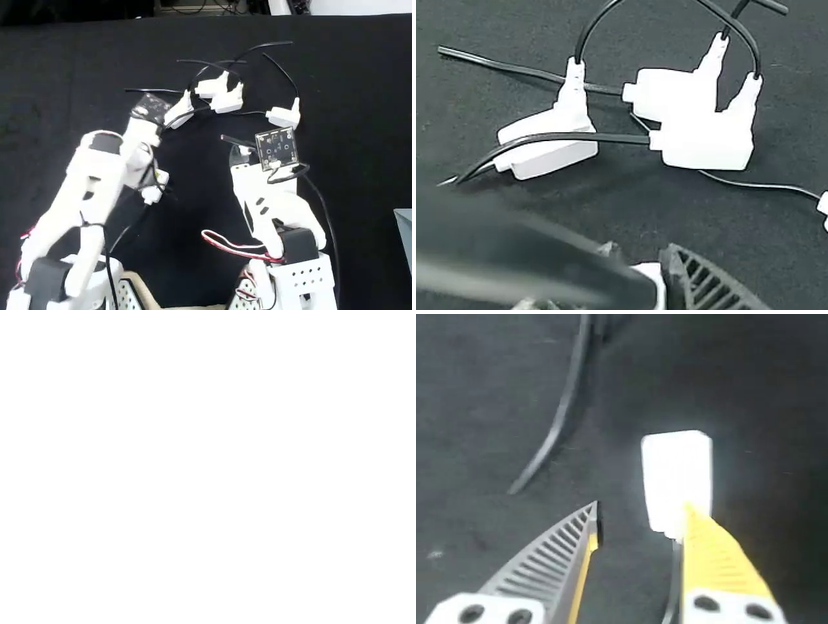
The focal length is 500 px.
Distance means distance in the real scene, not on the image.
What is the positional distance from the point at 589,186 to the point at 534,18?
0.484 feet

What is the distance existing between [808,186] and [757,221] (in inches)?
1.52

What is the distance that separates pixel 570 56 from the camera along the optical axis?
34.1cm

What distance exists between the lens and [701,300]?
0.336 feet

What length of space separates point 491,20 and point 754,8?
0.609 feet

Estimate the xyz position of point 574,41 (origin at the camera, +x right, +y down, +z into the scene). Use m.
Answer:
(-0.032, -0.076, 0.350)

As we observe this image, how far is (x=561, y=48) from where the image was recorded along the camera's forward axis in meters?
0.346

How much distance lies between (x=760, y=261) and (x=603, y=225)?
0.272 feet

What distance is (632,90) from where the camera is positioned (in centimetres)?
30.1

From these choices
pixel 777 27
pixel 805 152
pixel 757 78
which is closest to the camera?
pixel 757 78

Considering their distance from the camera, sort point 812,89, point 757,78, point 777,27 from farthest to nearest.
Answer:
1. point 777,27
2. point 812,89
3. point 757,78

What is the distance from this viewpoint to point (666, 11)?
0.365 m

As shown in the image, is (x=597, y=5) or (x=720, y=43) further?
(x=597, y=5)

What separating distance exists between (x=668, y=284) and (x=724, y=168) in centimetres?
17.0

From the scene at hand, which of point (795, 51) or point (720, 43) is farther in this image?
point (795, 51)

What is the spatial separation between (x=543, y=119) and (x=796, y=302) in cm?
16.5

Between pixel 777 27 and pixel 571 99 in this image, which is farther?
pixel 777 27

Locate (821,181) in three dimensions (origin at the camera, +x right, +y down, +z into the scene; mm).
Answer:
(111, 15, 272)

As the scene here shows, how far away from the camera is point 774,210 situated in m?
0.263

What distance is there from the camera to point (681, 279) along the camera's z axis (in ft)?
0.370

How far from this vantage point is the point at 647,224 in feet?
0.864

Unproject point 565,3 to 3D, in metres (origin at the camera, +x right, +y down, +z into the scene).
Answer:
(-0.040, -0.108, 0.374)

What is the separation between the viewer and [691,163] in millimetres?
279
